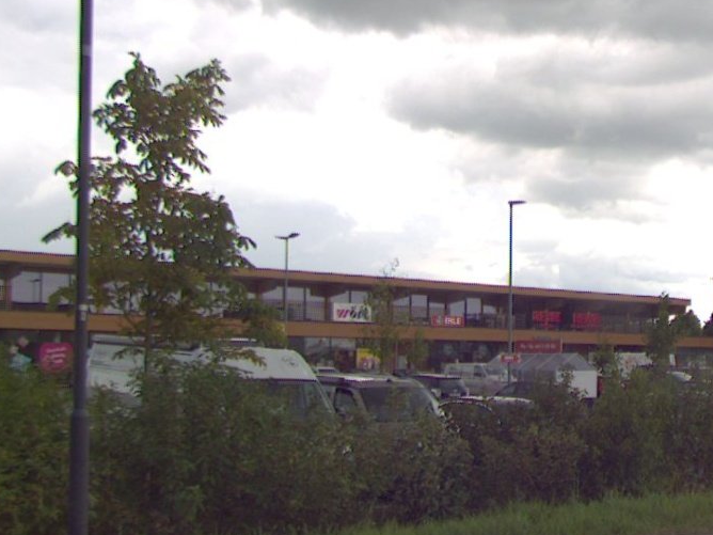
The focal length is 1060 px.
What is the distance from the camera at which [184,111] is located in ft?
40.0

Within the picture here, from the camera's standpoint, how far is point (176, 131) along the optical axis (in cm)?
1218

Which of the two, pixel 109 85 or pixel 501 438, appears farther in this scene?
pixel 501 438

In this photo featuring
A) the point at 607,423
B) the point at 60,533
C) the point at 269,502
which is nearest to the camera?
the point at 60,533

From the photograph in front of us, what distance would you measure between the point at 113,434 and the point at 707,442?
28.7ft

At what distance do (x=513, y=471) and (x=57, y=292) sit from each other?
5.71 metres

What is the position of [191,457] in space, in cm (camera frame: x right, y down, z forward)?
(-147, 169, 1003)

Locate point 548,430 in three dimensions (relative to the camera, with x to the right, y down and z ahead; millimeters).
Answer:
(2588, 2119, 14012)

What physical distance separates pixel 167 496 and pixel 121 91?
498 cm

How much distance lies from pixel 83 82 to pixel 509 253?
114 feet

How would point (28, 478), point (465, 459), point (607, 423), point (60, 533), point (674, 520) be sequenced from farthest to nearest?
point (465, 459), point (607, 423), point (28, 478), point (60, 533), point (674, 520)

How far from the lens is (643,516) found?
947 cm

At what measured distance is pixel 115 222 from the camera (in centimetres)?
1222

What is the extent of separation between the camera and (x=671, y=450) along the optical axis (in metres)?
14.2

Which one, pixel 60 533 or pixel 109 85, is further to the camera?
pixel 109 85

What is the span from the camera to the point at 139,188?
12.1m

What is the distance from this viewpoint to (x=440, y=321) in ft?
259

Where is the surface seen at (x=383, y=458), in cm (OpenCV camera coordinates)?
(33, 205, 1182)

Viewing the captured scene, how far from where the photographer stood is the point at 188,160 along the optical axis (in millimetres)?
12500

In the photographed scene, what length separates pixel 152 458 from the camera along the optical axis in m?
9.62

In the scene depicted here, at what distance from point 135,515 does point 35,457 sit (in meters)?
1.30

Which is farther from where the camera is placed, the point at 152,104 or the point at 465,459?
the point at 465,459

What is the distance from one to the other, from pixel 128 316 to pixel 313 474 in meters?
3.22
